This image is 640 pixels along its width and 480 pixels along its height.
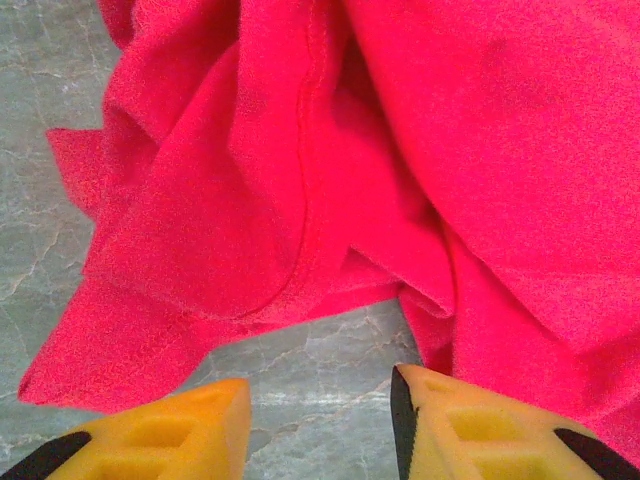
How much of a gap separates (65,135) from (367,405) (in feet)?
0.558

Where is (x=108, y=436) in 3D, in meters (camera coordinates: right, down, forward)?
(-0.034, 0.033, 0.065)

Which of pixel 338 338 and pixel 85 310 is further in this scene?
pixel 338 338

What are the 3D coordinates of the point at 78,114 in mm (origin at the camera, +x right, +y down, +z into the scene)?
(-90, -48, 148)

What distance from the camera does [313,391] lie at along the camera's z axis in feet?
0.590

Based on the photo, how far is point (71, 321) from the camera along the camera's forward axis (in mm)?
130

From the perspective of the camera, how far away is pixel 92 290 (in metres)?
0.130

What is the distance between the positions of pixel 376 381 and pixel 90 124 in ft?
0.536

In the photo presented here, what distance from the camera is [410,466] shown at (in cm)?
7.3

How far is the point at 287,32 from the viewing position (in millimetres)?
86

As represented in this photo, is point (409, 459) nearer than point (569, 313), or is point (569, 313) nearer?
point (409, 459)

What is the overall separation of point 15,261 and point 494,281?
0.588 ft

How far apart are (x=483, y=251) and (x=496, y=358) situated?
4.4 centimetres

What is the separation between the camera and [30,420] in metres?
0.162

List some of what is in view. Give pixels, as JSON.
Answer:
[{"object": "t-shirt", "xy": [330, 160]}]

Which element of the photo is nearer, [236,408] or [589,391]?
[236,408]

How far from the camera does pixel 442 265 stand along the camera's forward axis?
13.2 centimetres

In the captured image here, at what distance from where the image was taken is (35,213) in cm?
15.1
